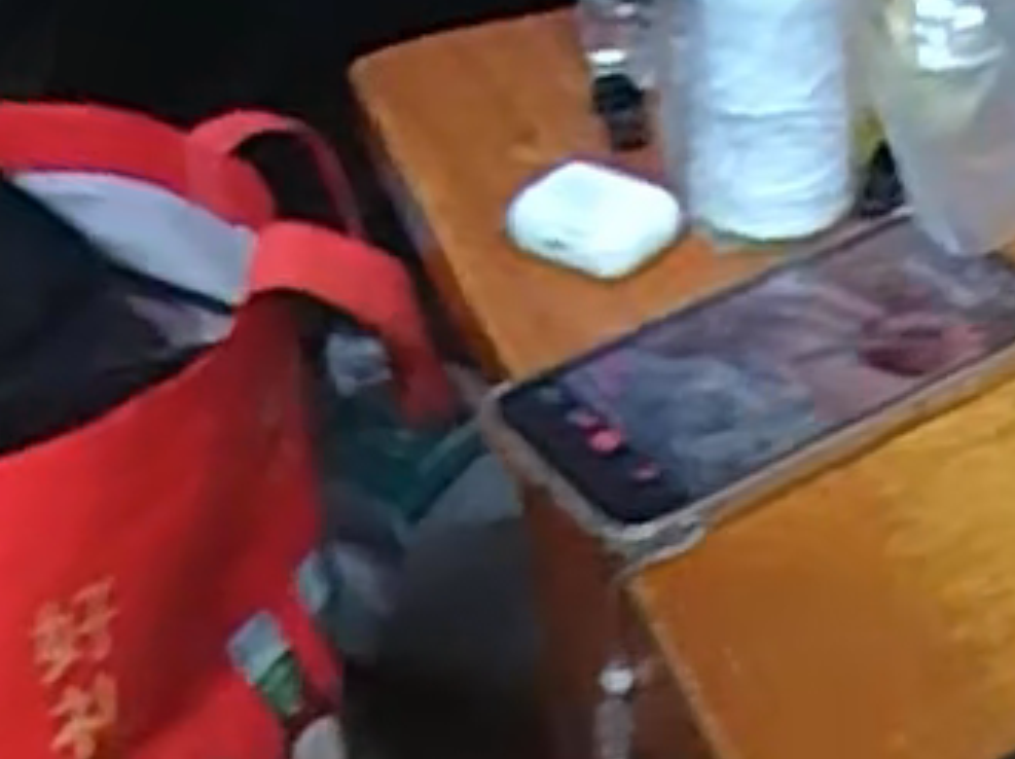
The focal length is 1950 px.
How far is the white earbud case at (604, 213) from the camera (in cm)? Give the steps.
Opposite edges: (517, 191), (671, 248)
Real size ≈ 5.2 cm
Size in the image = √((671 - 517)² + (248 - 191)²) = 164 px
Distance = focal length × real size / size in the image = 1950 × 5.2 / 164 = 61.8 cm
